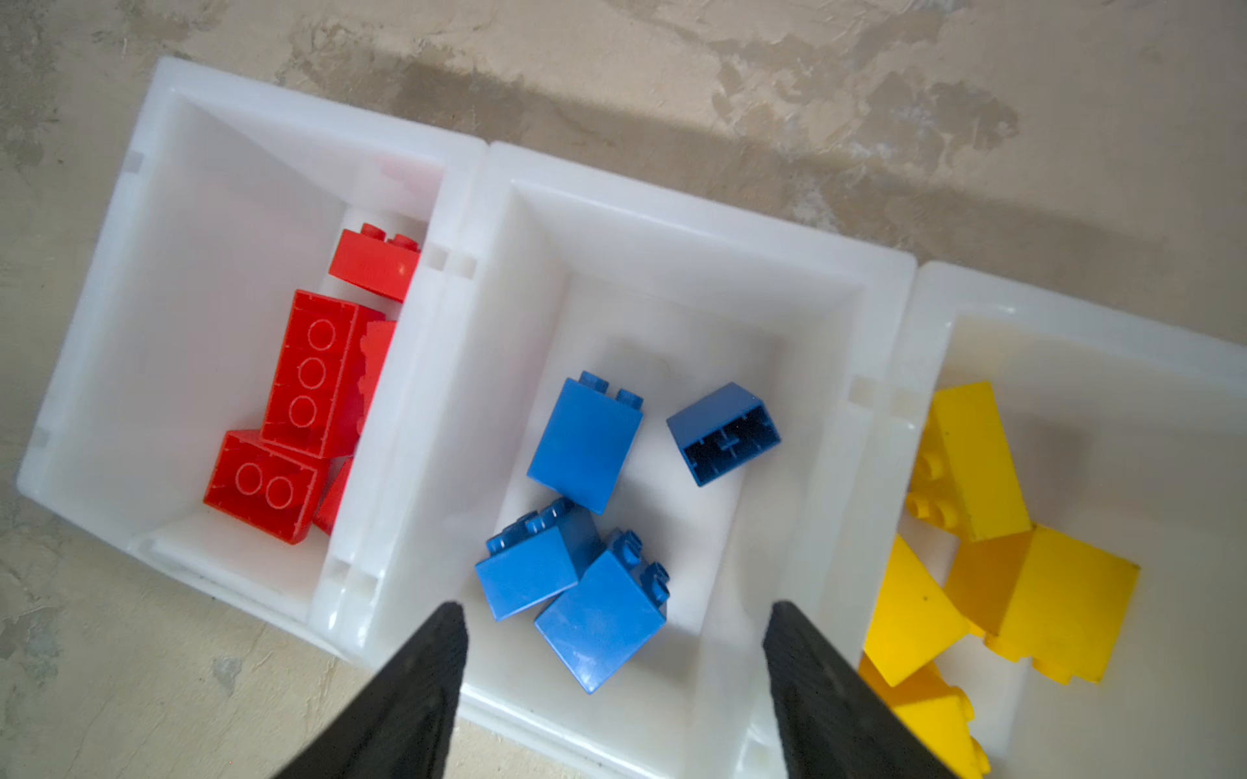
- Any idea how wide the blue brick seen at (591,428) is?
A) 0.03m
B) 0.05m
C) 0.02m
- A
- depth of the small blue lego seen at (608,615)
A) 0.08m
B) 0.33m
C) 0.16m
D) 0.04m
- C
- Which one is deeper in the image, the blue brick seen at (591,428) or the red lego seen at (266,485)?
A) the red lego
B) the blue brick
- A
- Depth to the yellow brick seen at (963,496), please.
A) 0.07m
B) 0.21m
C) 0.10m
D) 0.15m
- D
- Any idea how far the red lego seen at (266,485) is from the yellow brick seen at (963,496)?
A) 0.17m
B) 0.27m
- B
